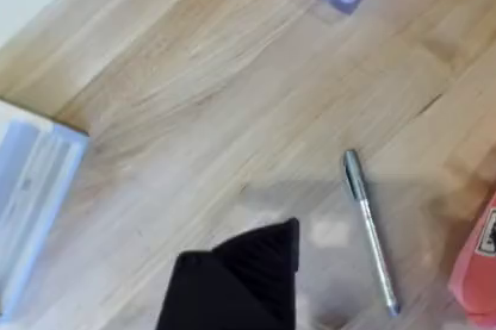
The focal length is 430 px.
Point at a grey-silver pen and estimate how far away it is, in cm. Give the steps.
Location: (354, 173)
Opposite edges: (348, 152), (393, 315)
Apparent span = sqrt((393 - 348)^2 + (315 - 152)^2) = 169 px
Physical span: about 14.1 cm
Depth = focal length * physical span / apparent span = 430 * 14.1 / 169 = 35.9 cm
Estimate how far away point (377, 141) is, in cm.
37.7
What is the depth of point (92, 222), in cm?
38.9
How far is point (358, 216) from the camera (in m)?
0.373
